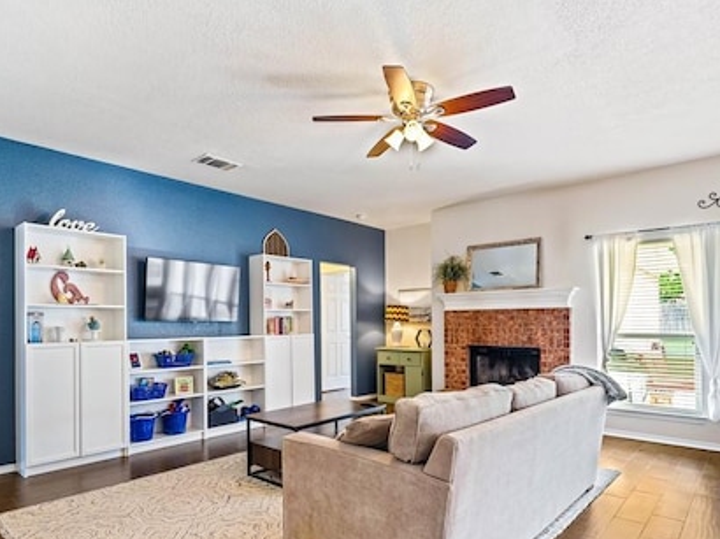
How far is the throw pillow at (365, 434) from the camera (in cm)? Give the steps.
Opposite edges: (338, 434), (390, 434)
Physical size ≈ 24.5 cm
Apparent size = 390 − 338 = 52 px
Focal length ≈ 470 px
Depth = focal length × physical size / apparent size = 470 × 24.5 / 52 = 221.4 cm
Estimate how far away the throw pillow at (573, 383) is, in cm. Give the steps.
Opposite edges: (555, 383), (589, 383)
Physical size ≈ 22.8 cm
Apparent size = 589 − 555 = 34 px
Depth = focal length × physical size / apparent size = 470 × 22.8 / 34 = 315.2 cm
